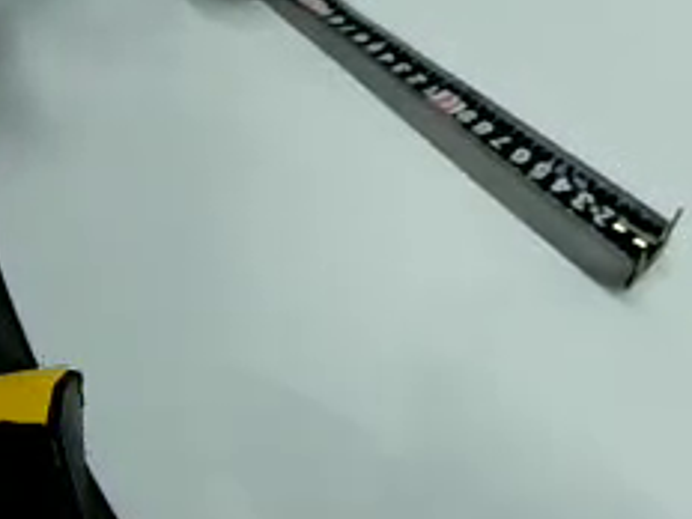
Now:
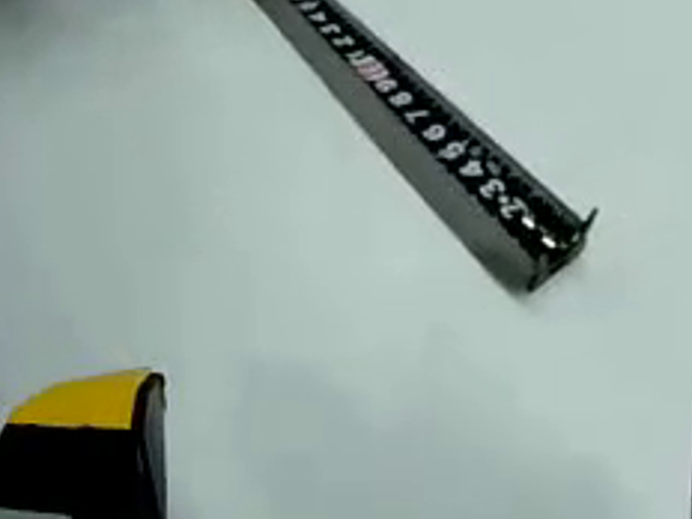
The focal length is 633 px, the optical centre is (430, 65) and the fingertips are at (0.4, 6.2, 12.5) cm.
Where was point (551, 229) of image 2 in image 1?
[642, 230]
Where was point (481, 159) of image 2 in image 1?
[567, 176]
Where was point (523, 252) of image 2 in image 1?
[622, 254]
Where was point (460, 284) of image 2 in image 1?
[556, 289]
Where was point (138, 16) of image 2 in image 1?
[203, 64]
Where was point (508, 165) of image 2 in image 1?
[593, 179]
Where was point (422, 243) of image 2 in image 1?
[514, 254]
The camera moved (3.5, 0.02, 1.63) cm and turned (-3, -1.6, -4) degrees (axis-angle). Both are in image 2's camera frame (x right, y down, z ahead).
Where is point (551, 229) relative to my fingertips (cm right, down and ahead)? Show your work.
Same point in image 1: (642, 230)
Lens distortion: too large to triangulate
Estimated depth ~ 18.3 cm
Right of the camera ~ 3.6 cm
Down from the camera ~ 4.9 cm
Offset = (right, down, depth) - fingertips = (3.6, 4.9, 18.3) - (0.4, 6.2, 12.5) = (3.2, -1.3, 5.8) cm
Between the fingers? no
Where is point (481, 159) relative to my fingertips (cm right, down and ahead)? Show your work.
Same point in image 1: (567, 176)
Lens distortion: small
Without the rotation = (567, 176) rotated by (3, 1.6, 4) degrees = (577, 153)
Disparity in x = 577 - 481 = 96 px
Pixels from centre = 577 - 430 = 147 px
Depth = (focal length * move right - pixels from centre * move ahead) / disparity = (633 * 3.5 - 147 * 1.63) / 96 = (2215.5 - 239.61) / 96 = 1975.89 / 96 = 20.6 cm
Right of the camera = (x - centre x) * depth / focal length = (481 - 430) * 20.6 / 633 = 1.7 cm
Down from the camera = (y - centre y) * depth / focal length = (159 - 65) * 20.6 / 633 = 3.1 cm
Offset = (right, down, depth) - fingertips = (1.7, 3.1, 20.6) - (0.4, 6.2, 12.5) = (1.3, -3.1, 8.1) cm
Between the fingers? no
